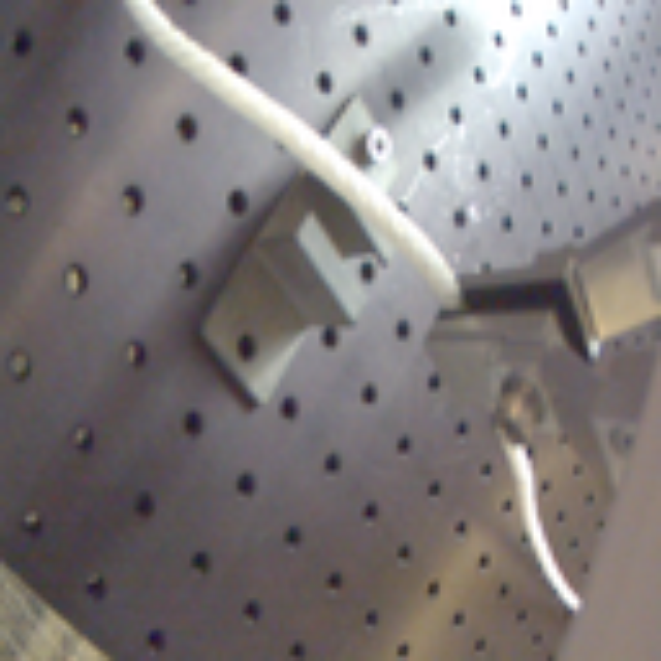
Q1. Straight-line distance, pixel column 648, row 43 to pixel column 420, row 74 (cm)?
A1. 26.7

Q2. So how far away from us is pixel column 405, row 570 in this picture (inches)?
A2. 8.5

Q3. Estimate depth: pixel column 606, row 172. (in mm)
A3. 309

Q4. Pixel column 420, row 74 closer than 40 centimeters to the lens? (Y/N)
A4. Y.

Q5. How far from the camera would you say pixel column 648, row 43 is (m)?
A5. 0.354

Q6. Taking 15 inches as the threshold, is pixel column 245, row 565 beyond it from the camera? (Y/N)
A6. N.

